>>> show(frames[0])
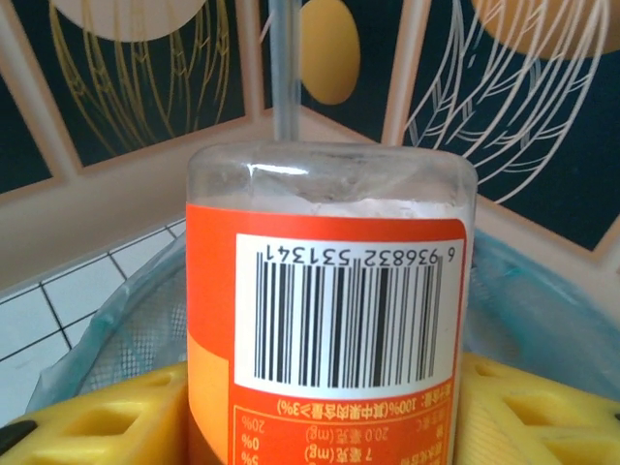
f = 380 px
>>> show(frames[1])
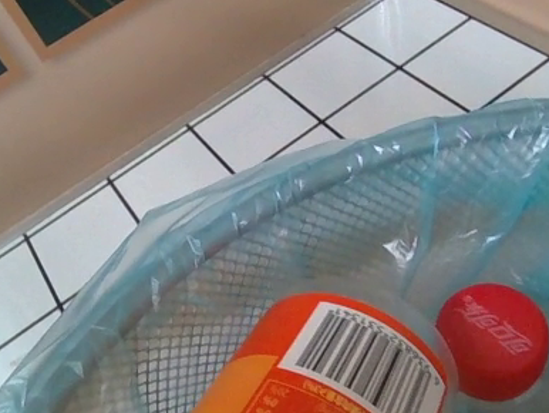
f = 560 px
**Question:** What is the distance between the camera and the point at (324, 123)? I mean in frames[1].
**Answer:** Approximately 0.557 meters.

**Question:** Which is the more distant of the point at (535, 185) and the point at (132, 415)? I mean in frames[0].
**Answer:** The point at (535, 185).

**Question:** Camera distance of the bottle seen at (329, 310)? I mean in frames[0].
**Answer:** Approximately 0.058 meters.

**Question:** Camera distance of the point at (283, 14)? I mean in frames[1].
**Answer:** Approximately 0.688 meters.

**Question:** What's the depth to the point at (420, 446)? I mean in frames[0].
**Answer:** Approximately 0.063 meters.

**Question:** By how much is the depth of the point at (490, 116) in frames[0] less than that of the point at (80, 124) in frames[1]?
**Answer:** 0.116 meters.

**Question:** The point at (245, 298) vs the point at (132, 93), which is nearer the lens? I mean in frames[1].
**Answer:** The point at (245, 298).

